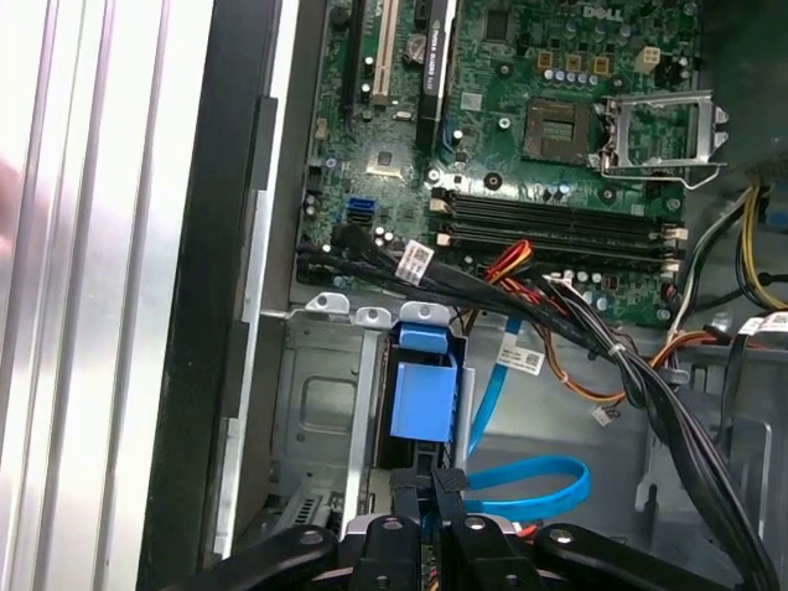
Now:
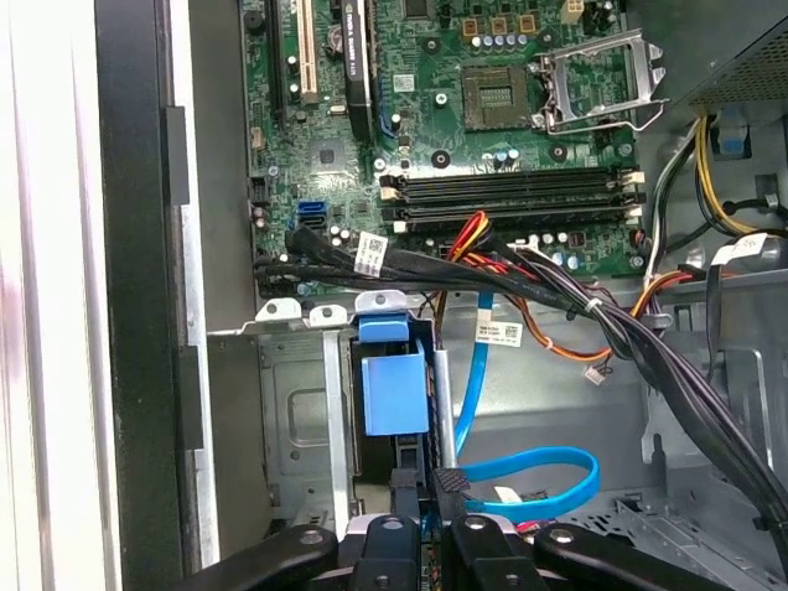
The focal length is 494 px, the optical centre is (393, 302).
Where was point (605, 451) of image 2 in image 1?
[599, 491]
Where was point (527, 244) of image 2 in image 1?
[561, 278]
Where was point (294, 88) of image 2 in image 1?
[366, 88]
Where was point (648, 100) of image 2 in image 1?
[705, 162]
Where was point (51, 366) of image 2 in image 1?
[87, 308]
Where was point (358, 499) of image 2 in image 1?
[370, 494]
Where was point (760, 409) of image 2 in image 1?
[759, 480]
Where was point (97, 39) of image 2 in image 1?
[211, 24]
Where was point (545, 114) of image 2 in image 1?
[602, 156]
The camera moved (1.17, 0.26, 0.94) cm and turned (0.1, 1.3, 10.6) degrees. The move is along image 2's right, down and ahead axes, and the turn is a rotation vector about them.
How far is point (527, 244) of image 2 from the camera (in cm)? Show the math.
Match in image 1: (561, 278)
Lens distortion: small
With the camera's turn undone = (561, 278) rotated by (-0.1, -1.3, -10.6) degrees = (542, 250)
Shift in x = 542 - 527 = 15 px
Pixels from centre = 542 - 393 = 149 px
Depth = (focal length × move right - pixels from centre × move ahead) / shift = (494 × 1.17 - 149 × 0.94) / 15 = (577.98 - 140.06) / 15 = 437.92 / 15 = 29.2 cm
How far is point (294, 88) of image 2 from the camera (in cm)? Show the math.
Match in image 1: (366, 88)
Lens distortion: small
With the camera's turn undone = (366, 88) rotated by (-0.1, -1.3, -10.6) degrees = (316, 98)
Shift in x = 316 - 294 = 22 px
Pixels from centre = 316 - 393 = -77 px
Depth = (focal length × move right - pixels from centre × move ahead) / shift = (494 × 1.17 - (-77) × 0.94) / 22 = (577.98 - (-72.38)) / 22 = 650.36 / 22 = 29.6 cm
